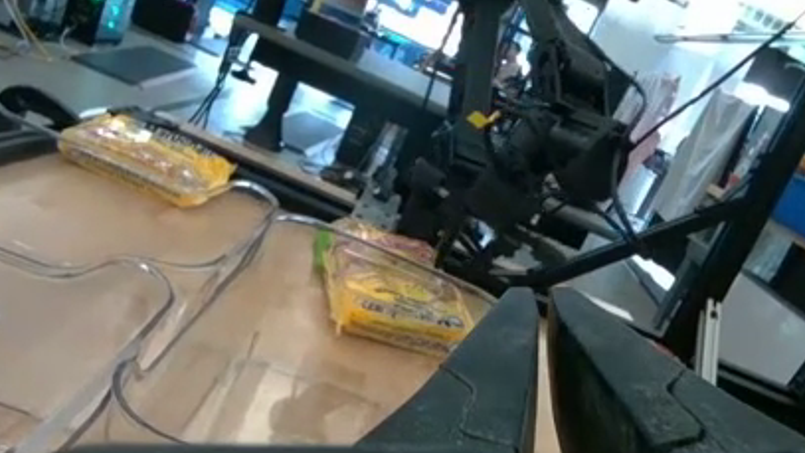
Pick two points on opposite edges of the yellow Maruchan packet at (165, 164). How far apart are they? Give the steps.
Real size ≈ 15.4 cm
Edges: (75, 127), (225, 189)
Size in pixels = √((225 - 75)² + (189 - 127)²) = 162 px
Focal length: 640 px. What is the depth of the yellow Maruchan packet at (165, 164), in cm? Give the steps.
Distance from the camera = focal length × real size / size in pixels = 640 × 15.4 / 162 = 60.8 cm
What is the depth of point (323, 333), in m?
0.504
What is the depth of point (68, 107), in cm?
65.7
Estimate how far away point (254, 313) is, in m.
0.484
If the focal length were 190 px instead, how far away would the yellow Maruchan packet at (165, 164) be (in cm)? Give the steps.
Distance from the camera = focal length × real size / size in pixels = 190 × 15.4 / 162 = 18.1 cm
